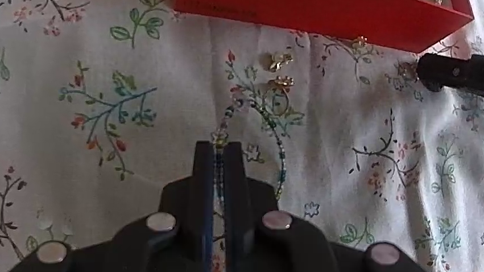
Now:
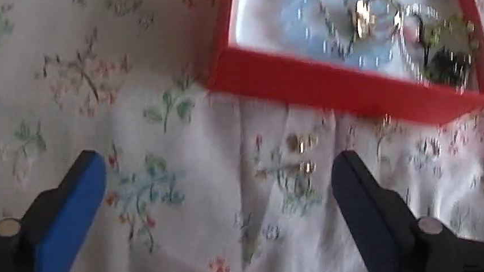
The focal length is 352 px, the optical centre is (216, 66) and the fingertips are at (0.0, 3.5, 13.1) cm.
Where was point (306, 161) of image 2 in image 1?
[282, 78]
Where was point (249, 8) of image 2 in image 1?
out of view
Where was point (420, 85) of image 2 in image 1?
out of view
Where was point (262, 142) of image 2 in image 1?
[235, 59]
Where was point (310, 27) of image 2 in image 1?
out of view
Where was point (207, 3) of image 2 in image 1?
out of view
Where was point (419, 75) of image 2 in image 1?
out of view
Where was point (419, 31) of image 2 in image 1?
out of view
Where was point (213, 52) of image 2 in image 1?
out of view
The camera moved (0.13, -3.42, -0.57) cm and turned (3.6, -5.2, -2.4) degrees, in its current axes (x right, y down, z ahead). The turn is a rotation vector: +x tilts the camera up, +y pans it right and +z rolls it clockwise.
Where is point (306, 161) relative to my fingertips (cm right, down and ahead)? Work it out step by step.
Match in image 1: (282, 78)
Lens distortion: too large to triangulate
Depth by eye ≈ 19.4 cm
Right of the camera ≈ 5.2 cm
Down from the camera ≈ 5.5 cm
From the fingertips = (right, down, depth) - fingertips = (5.2, 5.5, 19.4) - (0.0, 3.5, 13.1) = (5.2, 2.0, 6.3) cm
Is that point where the fingertips would close? no
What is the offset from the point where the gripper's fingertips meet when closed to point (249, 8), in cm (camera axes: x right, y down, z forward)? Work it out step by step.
Match in image 1: out of view, so can't triangulate
Depth by eye ≈ 18.7 cm
Right of the camera = (x - centre x) * depth / focal length = (249 - 216) * 18.7 / 352 = 1.8 cm
Down from the camera = (y - centre y) * depth / focal length = (8 - 66) * 18.7 / 352 = -3.1 cm
From the fingertips = (right, down, depth) - fingertips = (1.8, -3.1, 18.7) - (0.0, 3.5, 13.1) = (1.8, -6.6, 5.6) cm
Is that point where the fingertips would close? no
